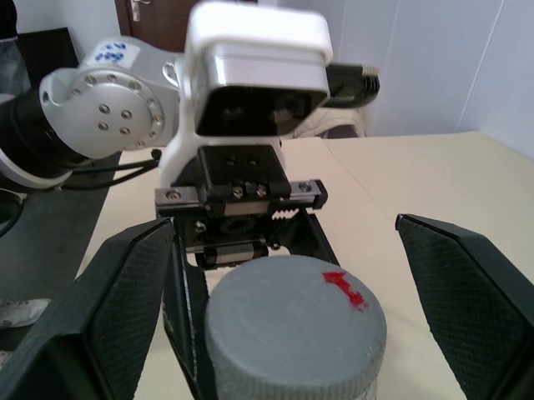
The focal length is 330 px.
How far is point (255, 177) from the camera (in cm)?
13.5
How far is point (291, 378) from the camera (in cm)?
6.4
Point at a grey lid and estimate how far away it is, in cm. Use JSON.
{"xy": [288, 337], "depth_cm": 7.1}
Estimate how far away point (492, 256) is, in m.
0.069
